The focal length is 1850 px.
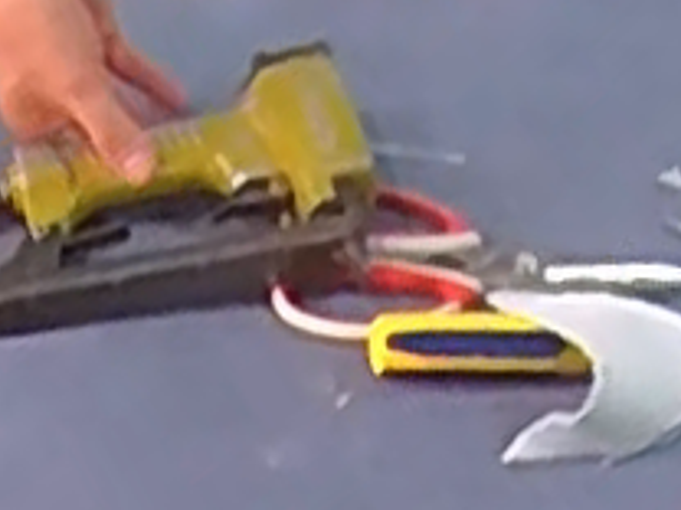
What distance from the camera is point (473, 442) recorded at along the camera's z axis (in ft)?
2.667

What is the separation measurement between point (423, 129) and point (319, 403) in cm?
19.8

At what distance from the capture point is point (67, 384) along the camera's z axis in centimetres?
81.7

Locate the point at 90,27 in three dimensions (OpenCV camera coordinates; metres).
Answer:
(-0.117, -0.107, 0.865)

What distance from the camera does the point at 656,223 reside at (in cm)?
92.6

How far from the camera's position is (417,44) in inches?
39.86

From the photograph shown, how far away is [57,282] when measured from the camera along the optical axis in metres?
0.841

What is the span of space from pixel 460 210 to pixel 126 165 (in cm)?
16.4

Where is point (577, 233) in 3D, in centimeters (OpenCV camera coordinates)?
(11.3, -1.0, 91.4)

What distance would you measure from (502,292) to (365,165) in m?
0.087

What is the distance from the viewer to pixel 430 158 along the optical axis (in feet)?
3.069

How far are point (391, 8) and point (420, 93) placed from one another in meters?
0.075

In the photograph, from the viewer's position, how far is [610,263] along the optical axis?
35.23 inches

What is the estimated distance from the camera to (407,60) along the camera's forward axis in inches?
39.34

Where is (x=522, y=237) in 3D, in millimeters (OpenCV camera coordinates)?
(87, -9, 910)

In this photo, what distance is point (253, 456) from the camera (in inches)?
31.39

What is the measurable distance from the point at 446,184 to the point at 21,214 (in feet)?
0.695
